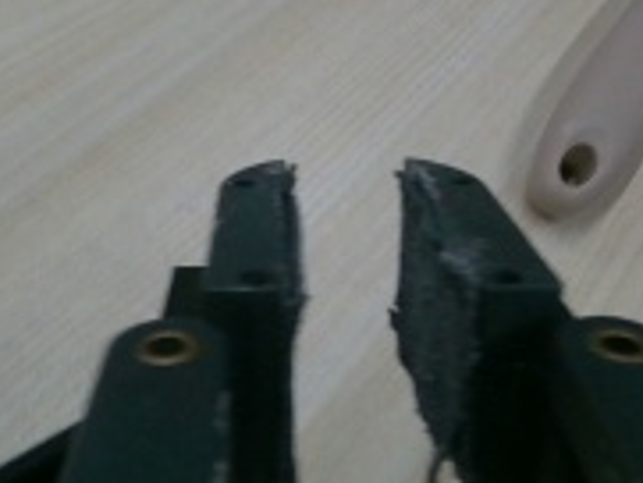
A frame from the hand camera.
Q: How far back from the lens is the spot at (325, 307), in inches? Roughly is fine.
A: around 7in
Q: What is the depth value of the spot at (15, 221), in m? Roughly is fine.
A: around 0.17m
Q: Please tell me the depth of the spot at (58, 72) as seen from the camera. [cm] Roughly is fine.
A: around 20cm
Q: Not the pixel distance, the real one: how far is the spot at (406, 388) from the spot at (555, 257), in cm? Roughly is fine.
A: around 6cm
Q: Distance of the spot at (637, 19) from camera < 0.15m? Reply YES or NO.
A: NO
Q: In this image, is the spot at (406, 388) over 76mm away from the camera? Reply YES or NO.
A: YES
